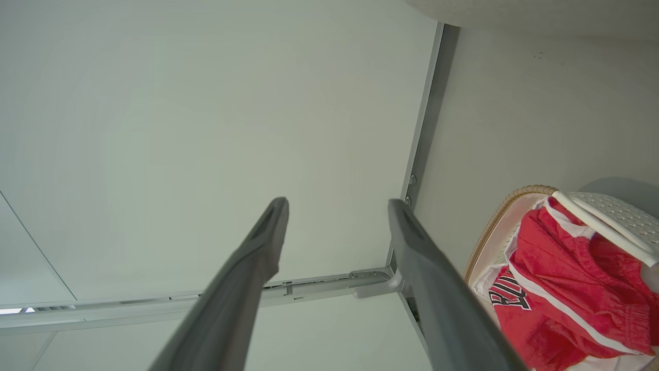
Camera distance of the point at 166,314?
Approximately 32.2 inches
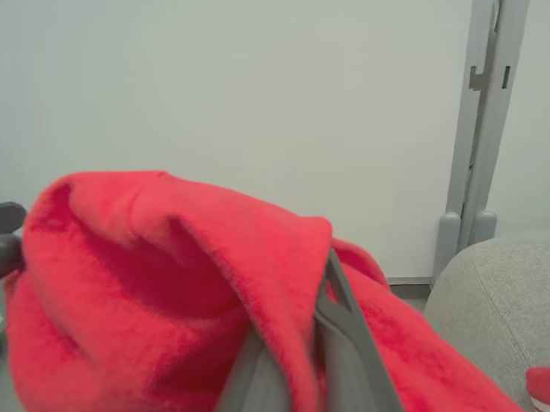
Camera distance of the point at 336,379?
Approximately 2.5 inches
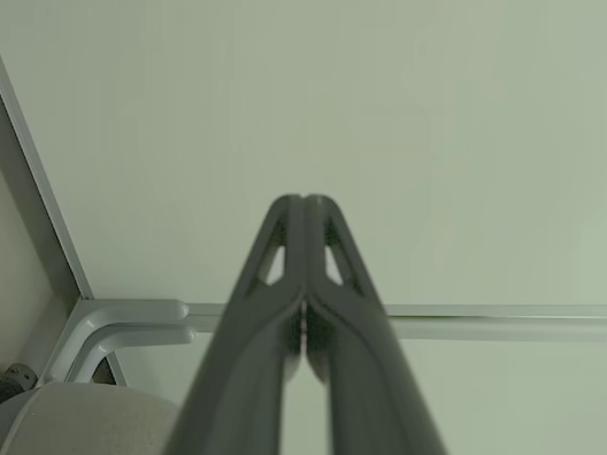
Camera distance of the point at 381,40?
Approximately 24.7 inches
